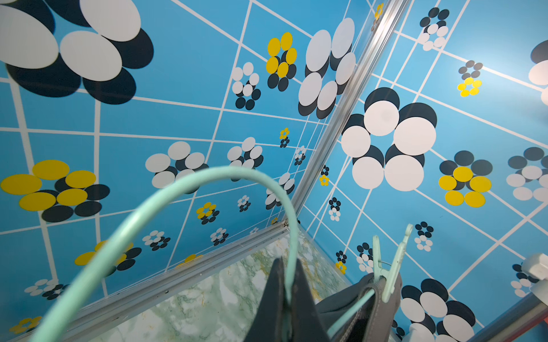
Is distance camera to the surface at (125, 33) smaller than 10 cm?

no

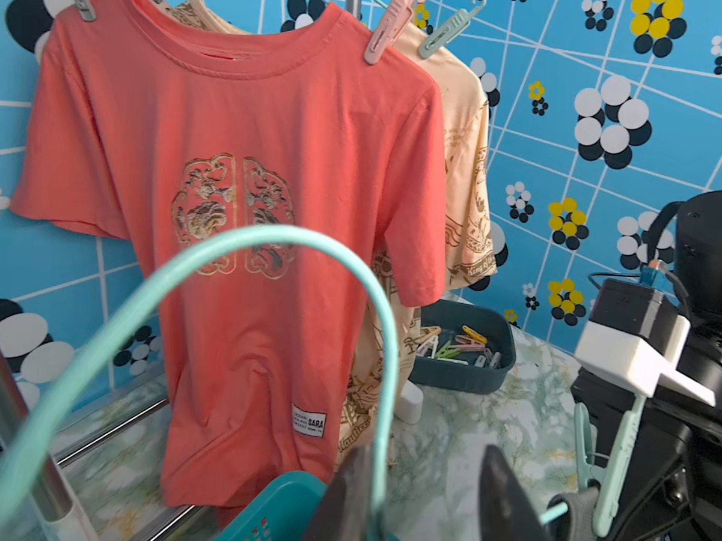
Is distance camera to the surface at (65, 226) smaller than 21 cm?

no

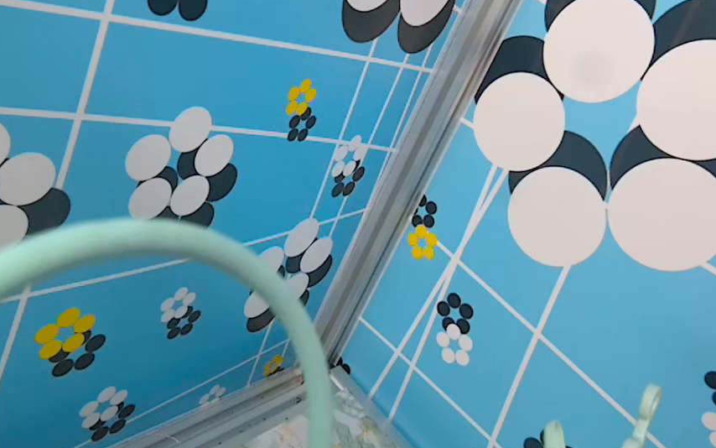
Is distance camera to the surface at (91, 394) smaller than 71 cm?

yes

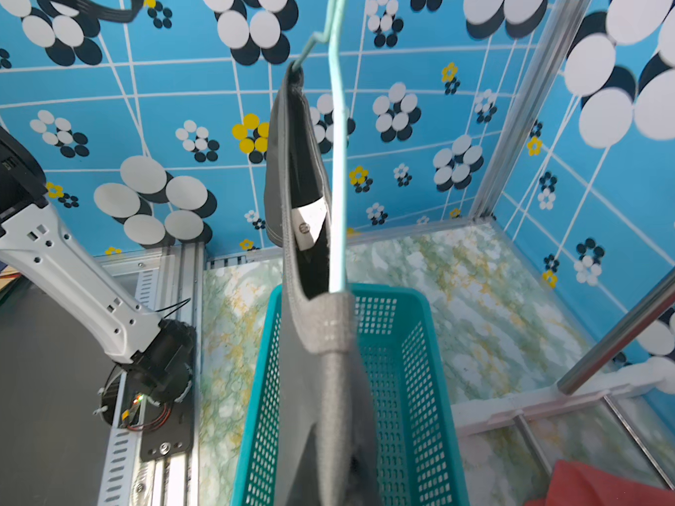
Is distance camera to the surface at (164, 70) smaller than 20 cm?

no

